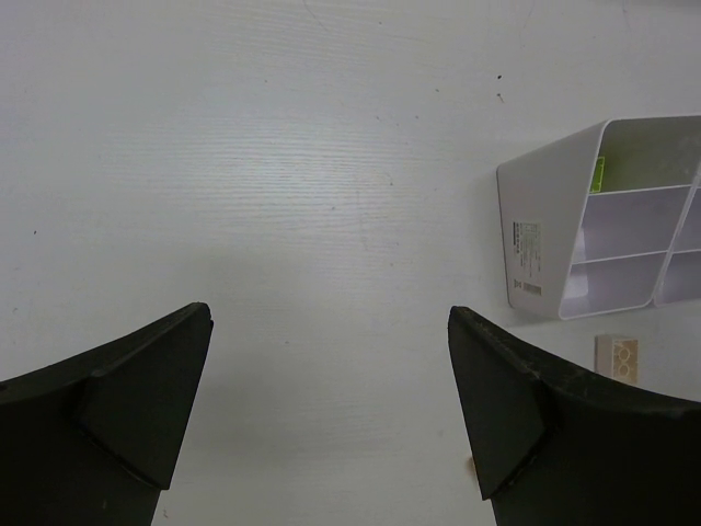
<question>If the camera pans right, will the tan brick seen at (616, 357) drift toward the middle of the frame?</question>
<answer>yes</answer>
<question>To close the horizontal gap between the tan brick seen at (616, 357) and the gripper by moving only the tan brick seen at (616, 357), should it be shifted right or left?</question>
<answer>left</answer>
